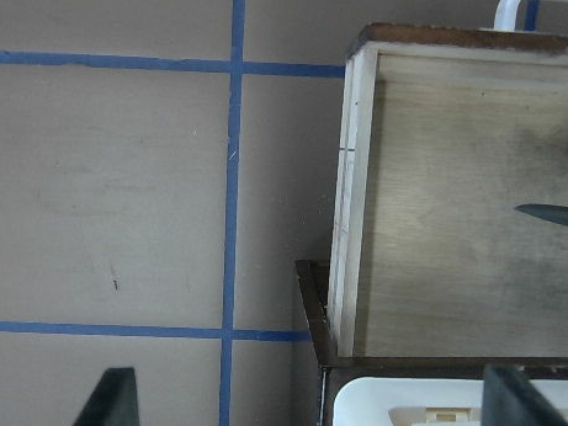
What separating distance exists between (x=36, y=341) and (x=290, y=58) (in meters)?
0.340

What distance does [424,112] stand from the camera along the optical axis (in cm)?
37.5

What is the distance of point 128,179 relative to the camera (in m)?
0.494

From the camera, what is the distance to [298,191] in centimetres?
50.1

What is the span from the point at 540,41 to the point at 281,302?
0.305m

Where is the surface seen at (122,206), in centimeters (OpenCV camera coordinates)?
(-14.0, -0.6, 49.8)

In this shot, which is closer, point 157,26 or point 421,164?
point 421,164

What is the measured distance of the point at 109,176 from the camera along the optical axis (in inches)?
19.40

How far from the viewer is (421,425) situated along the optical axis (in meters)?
0.266

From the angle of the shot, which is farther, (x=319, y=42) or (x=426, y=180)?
(x=319, y=42)

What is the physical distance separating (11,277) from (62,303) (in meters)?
0.050

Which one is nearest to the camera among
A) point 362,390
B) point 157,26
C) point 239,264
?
point 362,390

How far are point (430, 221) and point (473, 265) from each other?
4.2 cm

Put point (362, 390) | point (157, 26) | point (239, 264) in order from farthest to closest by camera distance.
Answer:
point (239, 264) → point (157, 26) → point (362, 390)

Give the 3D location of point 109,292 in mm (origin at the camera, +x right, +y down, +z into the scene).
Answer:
(-157, 71, 512)

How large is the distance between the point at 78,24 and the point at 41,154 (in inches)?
4.43

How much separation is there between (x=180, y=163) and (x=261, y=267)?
0.381 feet

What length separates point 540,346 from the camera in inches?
15.60

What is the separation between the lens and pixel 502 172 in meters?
0.381

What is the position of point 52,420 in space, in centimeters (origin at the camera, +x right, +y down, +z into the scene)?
(-21.9, 19.7, 53.4)

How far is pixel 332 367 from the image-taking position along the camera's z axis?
301 mm

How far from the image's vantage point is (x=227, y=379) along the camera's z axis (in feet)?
1.745

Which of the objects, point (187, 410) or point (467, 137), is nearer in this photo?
point (467, 137)
